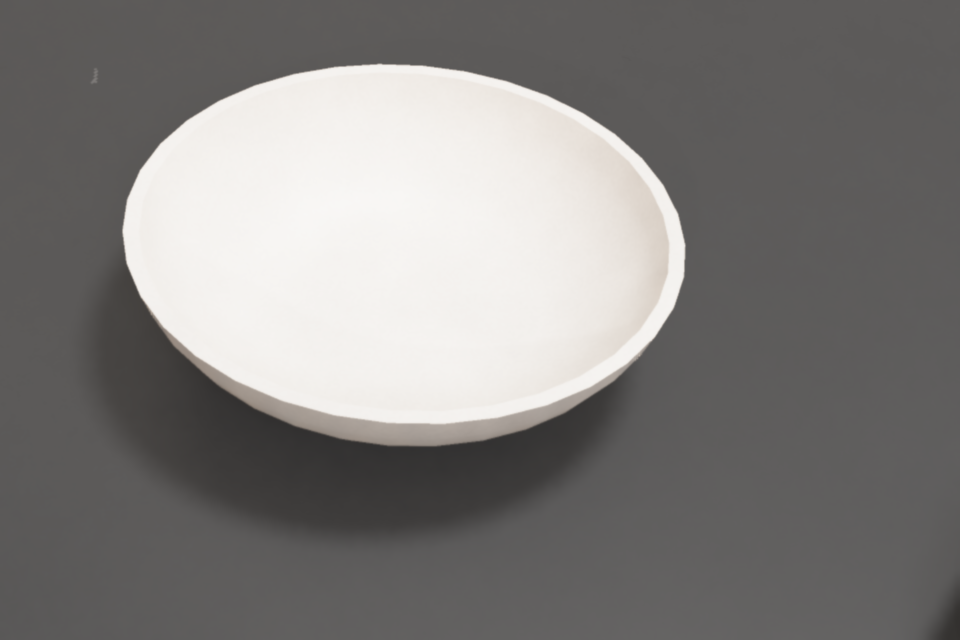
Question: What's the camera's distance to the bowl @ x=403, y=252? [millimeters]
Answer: 362 millimetres.

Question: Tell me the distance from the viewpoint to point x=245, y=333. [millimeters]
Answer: 337 millimetres.

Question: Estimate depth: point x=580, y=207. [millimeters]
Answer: 362 millimetres.

